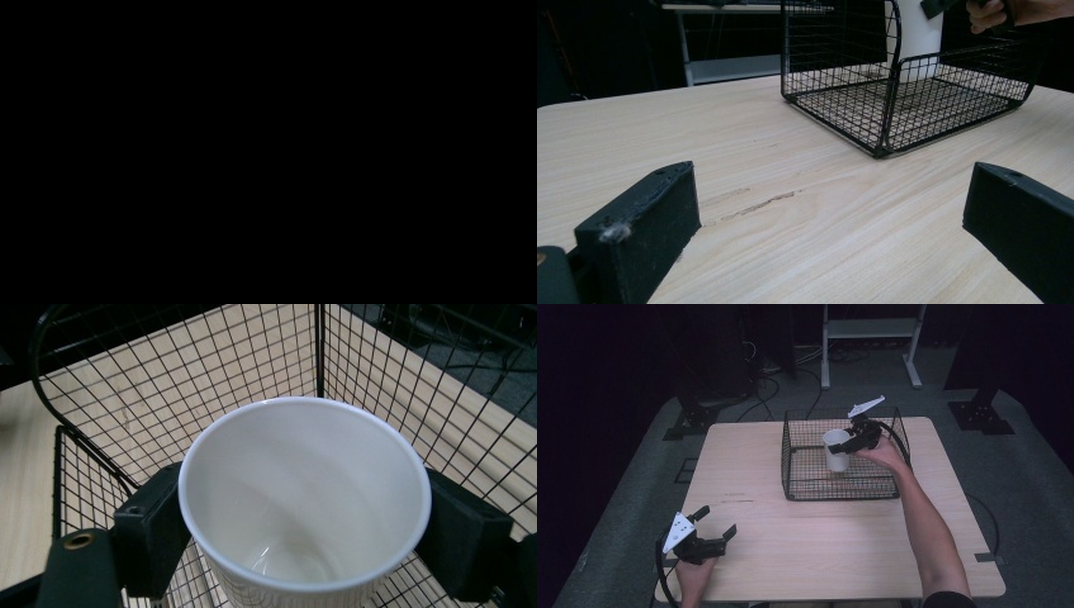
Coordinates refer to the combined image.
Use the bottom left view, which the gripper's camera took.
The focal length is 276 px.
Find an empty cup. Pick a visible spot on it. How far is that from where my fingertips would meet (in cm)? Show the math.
Where the fingertips would meet: pixel (289, 471), depth ≈ 11.2 cm
Empty cup: pixel (304, 499), depth ≈ 11.9 cm
Ahead = object depth - fingertip depth = 11.9 - 11.2 = 0.7 cm
Right of the fingertips ≈ 0.7 cm
Down from the fingertips ≈ 1.2 cm
Distance = sqrt(ahead^2 + right^2 + down^2) = sqrt(0.7^2 + 0.7^2 + 1.2^2) = 1.6 cm
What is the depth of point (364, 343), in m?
0.337
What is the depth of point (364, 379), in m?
0.303
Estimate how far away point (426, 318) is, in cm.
131.5
